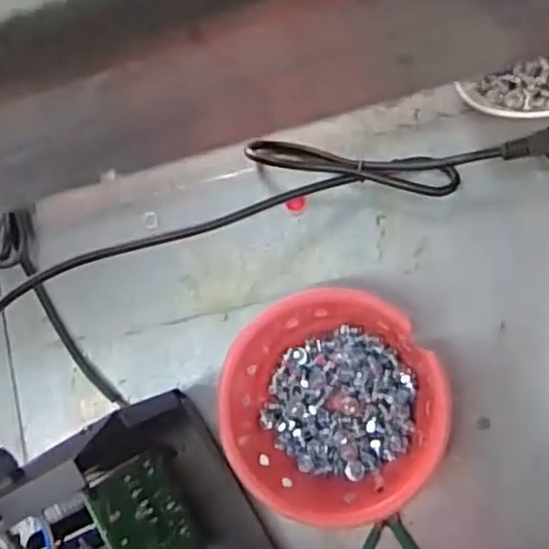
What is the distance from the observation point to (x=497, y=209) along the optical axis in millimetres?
590

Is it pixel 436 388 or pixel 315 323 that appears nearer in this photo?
pixel 436 388

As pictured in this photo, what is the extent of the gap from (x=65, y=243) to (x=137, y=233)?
2.96 inches

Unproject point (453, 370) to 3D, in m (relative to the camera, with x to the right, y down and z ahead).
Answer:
(0.152, 0.081, 0.580)

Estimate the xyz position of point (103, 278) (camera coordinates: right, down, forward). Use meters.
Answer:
(-0.166, 0.004, 0.674)

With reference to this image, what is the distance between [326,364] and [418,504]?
145mm

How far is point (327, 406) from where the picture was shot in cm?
59.6

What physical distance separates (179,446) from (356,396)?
0.555 feet

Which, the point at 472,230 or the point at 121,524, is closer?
the point at 121,524

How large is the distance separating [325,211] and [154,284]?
0.580 feet

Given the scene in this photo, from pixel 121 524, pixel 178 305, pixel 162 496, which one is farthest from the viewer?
pixel 178 305

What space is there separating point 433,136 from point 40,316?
0.41m

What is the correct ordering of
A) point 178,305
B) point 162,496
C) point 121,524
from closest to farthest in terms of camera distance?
point 121,524 → point 162,496 → point 178,305

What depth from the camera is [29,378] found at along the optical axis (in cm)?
68.6

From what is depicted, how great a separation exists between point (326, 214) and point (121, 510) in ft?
1.00

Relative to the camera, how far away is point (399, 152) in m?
0.63

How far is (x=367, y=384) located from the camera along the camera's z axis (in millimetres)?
585

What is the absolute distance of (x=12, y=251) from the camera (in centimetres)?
68.6

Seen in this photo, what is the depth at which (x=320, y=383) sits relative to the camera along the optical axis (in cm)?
59.6

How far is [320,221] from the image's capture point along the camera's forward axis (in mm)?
630

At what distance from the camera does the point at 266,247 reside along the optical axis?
2.103 feet

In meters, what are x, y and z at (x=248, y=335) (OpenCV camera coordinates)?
(-0.021, 0.050, 0.565)
